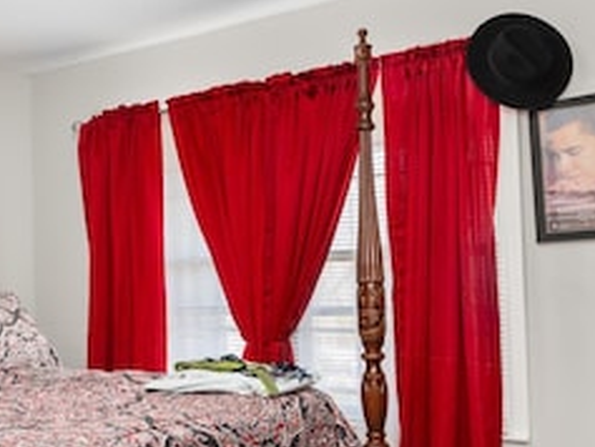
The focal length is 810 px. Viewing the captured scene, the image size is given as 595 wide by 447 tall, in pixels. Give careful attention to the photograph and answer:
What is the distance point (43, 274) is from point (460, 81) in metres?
2.35

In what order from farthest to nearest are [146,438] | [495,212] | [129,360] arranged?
[129,360] > [495,212] > [146,438]

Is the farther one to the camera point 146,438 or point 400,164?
point 400,164

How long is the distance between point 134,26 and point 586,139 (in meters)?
1.95

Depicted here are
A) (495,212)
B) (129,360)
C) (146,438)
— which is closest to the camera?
(146,438)

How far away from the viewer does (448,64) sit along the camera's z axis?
316 cm

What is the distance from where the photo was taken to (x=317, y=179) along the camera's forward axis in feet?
11.1

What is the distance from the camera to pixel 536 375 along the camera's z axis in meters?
3.02

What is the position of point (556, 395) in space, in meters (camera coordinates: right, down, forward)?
(0.89, 0.61, 2.98)

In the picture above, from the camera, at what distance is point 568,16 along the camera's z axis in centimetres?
306

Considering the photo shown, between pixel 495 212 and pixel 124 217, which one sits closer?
pixel 495 212

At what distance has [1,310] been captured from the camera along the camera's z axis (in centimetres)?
332

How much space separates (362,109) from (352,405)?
1.35m

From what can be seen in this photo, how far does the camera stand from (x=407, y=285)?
125 inches

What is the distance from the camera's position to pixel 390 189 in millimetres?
3240

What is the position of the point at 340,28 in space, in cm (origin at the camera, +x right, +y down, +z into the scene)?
(16, -80, 348)

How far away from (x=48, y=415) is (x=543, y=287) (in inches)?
71.5

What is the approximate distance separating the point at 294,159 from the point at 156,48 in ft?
3.35

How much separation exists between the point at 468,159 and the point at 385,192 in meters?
0.35

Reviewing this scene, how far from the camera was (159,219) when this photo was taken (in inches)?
150

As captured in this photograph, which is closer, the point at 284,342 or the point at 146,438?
the point at 146,438

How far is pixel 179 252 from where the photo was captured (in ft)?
12.5

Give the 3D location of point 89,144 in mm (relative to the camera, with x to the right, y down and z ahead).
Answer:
(-1058, -397, 3991)
